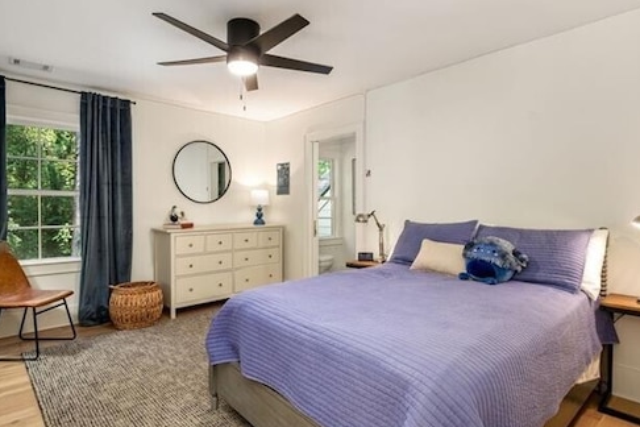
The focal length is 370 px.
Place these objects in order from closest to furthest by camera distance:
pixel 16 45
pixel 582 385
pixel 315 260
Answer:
pixel 582 385 → pixel 16 45 → pixel 315 260

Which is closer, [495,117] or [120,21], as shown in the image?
[120,21]

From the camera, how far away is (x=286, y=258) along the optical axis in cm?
479

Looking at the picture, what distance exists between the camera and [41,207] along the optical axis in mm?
3396

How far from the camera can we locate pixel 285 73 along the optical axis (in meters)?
3.26

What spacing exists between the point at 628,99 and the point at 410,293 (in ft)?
6.02

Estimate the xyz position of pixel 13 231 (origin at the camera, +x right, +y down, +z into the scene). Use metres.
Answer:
(-2.84, 0.16, 3.24)

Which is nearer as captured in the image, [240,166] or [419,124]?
[419,124]

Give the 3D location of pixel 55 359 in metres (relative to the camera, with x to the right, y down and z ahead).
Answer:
(-2.02, 1.11, 2.70)

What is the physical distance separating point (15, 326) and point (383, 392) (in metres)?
3.59

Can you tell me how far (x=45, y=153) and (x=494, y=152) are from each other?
13.3 ft

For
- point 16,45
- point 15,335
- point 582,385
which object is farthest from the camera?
point 15,335

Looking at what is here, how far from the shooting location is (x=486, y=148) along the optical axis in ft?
9.84

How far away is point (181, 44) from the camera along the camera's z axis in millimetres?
2627

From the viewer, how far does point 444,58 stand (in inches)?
120

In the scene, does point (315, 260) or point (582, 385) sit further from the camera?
point (315, 260)

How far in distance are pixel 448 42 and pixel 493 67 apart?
48cm

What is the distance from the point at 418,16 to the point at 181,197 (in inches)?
124

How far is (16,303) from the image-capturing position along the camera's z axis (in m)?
2.59

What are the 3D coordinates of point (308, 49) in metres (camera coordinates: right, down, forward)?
(-0.09, -1.24, 2.78)

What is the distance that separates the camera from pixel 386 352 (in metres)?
1.30

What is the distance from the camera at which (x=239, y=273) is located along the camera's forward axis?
4268 mm

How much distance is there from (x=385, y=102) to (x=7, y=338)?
410 centimetres
